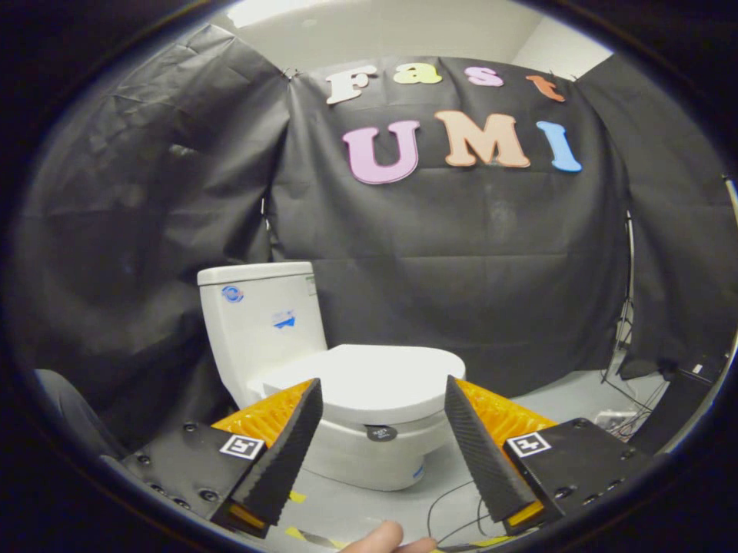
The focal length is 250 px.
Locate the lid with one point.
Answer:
[375,380]

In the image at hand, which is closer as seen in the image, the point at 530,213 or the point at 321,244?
the point at 530,213

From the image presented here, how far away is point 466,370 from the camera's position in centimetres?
84.8

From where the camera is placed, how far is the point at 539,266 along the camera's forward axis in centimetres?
74.7

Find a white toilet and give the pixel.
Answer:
(352, 453)

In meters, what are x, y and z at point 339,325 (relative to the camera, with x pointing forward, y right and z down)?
(0.955, -0.116, 0.215)

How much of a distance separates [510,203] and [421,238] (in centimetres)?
35.8

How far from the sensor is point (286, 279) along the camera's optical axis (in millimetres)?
699

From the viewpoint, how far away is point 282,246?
97.8 cm

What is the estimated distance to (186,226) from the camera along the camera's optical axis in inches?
23.74

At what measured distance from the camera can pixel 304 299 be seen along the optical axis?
0.752m

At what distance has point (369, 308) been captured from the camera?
92.5 centimetres

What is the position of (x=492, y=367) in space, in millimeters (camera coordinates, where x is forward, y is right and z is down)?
(822, 468, 399)

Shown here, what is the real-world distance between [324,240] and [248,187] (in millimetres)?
397

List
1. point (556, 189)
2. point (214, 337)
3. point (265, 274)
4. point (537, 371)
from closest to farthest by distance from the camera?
point (214, 337) < point (265, 274) < point (556, 189) < point (537, 371)

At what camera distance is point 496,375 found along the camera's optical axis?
2.692 ft

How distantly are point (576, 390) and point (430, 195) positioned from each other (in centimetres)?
110.7

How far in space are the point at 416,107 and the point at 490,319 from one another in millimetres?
998

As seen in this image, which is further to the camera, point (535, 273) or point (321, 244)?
point (321, 244)
